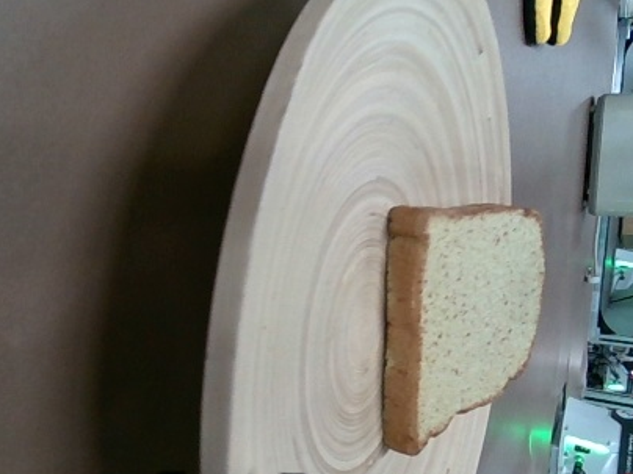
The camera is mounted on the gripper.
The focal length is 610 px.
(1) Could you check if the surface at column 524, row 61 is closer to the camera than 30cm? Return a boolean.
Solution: false
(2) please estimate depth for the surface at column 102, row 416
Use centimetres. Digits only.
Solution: 14.3
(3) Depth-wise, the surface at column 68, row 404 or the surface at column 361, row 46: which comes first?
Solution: surface at column 68, row 404
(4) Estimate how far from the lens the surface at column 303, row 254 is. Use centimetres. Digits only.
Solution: 19.7
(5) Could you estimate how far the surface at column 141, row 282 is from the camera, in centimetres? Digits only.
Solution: 15.4
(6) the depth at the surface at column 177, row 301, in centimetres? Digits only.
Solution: 16.7
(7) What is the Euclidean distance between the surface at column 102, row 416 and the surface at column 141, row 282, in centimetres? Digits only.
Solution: 3.5
